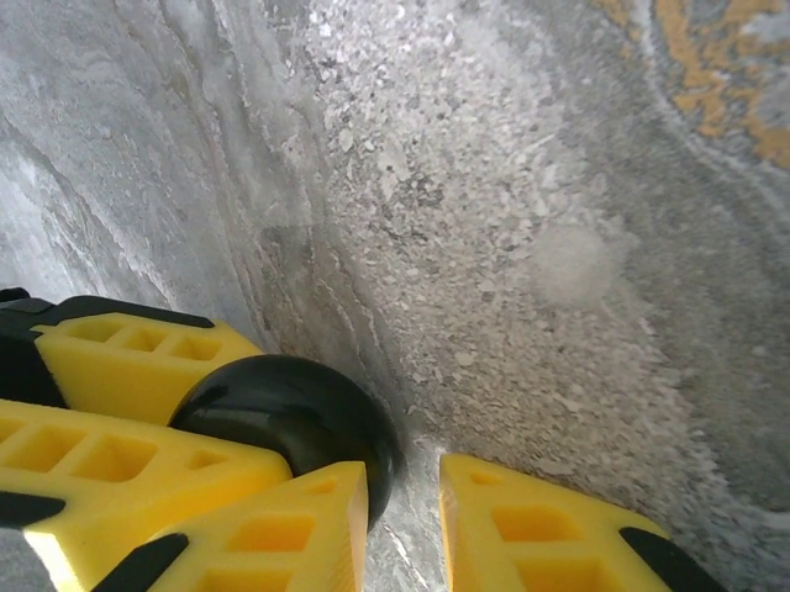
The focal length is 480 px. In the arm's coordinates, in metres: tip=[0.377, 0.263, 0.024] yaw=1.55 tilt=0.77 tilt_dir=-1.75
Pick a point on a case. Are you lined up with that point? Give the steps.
Case: at (298, 413)
Going straight down, the gripper lands at: (402, 478)
Gap right in the picture ~ -0.015 m
Gap up in the picture ~ 0.014 m
Picture right, in the arm's axes = (cos(yaw), sin(yaw)) = (cos(1.55), sin(1.55)) = (0.021, 1.000)
Picture up, in the arm's axes = (-sin(yaw), cos(yaw)) = (-1.000, 0.021)
Move = gap right * picture right + gap up * picture up = -0.015 * (0.021, 1.000) + 0.014 * (-1.000, 0.021) = (-0.014, -0.015) m
Target = tip + move = (0.377, 0.263) + (-0.014, -0.015) = (0.363, 0.248) m
Distance to move = sqrt((-0.014)**2 + (-0.015)**2) = 0.021 m
Lined up (within 0.02 m)? 0.021 >= 0.02, so no
